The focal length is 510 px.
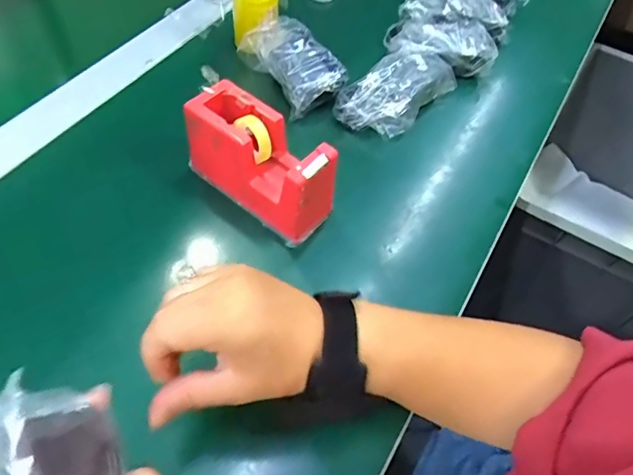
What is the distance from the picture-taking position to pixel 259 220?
17.62 inches

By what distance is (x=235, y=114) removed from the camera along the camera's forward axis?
435 mm

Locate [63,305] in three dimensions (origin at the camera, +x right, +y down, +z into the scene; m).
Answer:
(-0.218, 0.058, 0.444)

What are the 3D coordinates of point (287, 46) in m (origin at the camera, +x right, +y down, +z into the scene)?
(-0.030, -0.200, 0.541)

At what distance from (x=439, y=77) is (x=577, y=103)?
604 millimetres

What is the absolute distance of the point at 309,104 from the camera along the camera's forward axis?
51.9 cm

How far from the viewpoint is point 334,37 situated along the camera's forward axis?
76.8cm

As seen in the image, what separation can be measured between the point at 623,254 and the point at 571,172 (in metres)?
0.45

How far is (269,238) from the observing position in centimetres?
43.5

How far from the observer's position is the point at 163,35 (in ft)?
1.90

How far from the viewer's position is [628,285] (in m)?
0.58

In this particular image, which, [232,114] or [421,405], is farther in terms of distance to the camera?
[232,114]

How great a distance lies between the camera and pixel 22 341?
0.43 m

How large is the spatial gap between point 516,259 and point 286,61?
37.8 cm

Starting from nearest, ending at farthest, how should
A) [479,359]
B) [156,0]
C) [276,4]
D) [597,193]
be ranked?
[479,359], [276,4], [597,193], [156,0]

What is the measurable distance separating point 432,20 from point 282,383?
485 mm

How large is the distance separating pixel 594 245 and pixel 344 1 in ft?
1.63

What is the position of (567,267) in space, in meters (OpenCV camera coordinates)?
(0.303, 0.037, 0.622)

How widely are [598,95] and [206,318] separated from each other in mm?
925

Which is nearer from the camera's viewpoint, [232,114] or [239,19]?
[232,114]

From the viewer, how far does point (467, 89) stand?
592 millimetres

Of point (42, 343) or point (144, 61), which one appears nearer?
point (42, 343)

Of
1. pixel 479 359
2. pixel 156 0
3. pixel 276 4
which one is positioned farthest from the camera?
pixel 156 0
